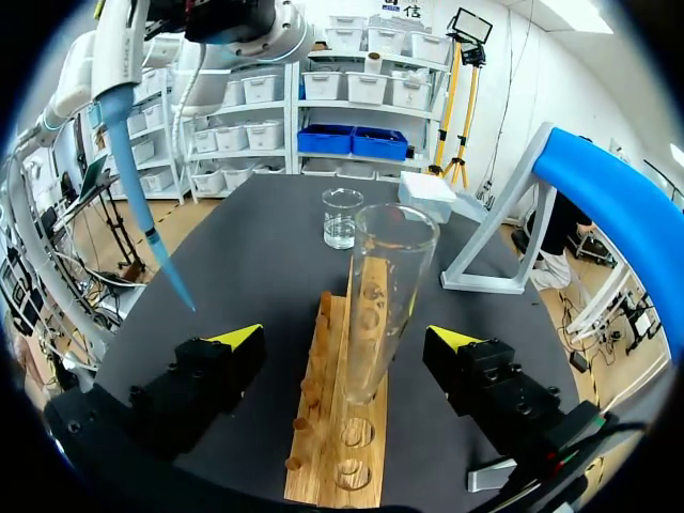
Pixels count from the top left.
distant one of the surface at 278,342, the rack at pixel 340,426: the surface at 278,342
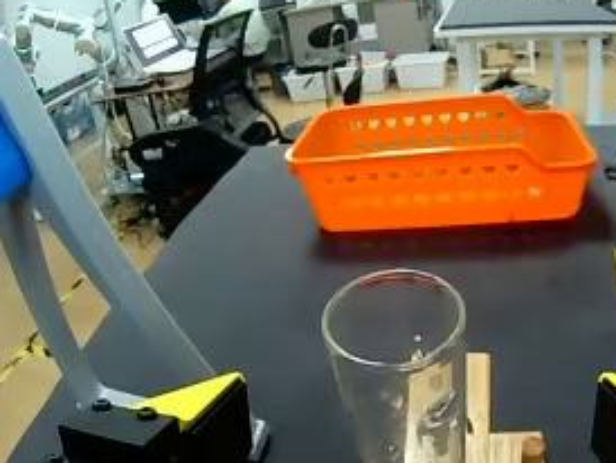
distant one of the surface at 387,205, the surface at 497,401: the surface at 387,205
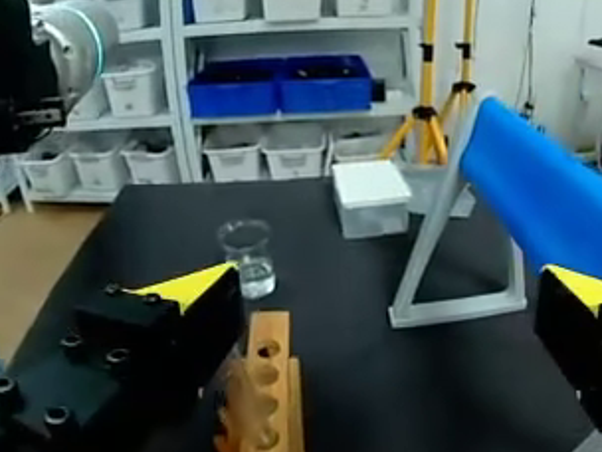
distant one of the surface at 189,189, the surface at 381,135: the surface at 381,135
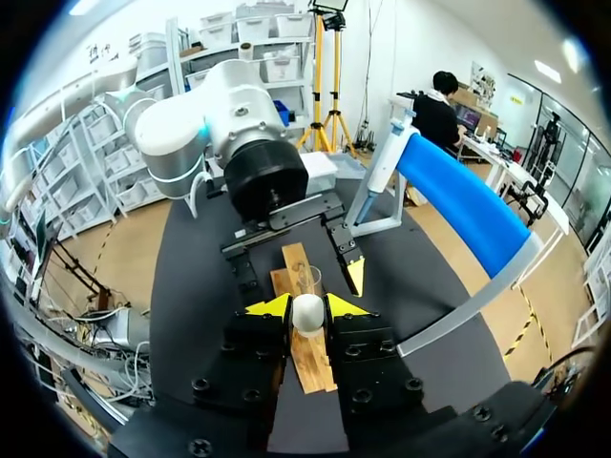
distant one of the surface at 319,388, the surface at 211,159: the surface at 211,159
